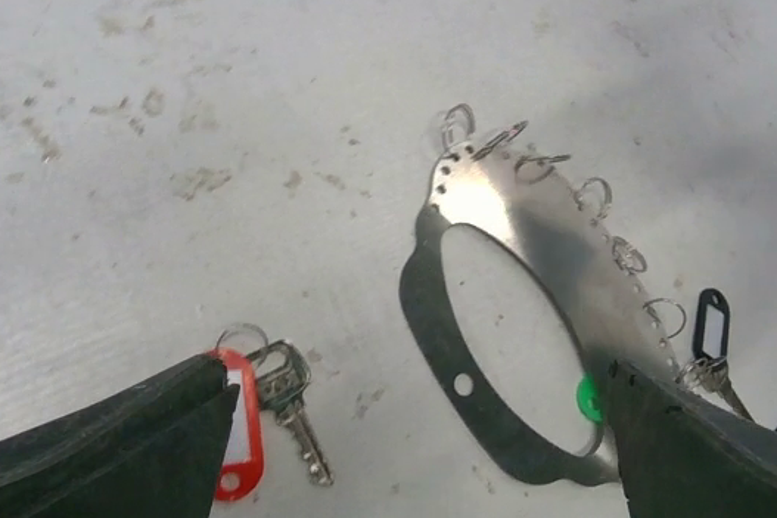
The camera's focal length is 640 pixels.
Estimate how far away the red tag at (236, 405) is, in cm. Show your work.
Physical size ≈ 4.8 cm
Edges: (235, 351), (240, 499)
Apparent size = √((240 - 235)² + (499 - 351)²) = 148 px
Distance from the camera = focal length × physical size / apparent size = 640 × 4.8 / 148 = 20.8 cm
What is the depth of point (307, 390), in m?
0.227
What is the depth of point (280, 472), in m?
0.215
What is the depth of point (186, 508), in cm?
12.2
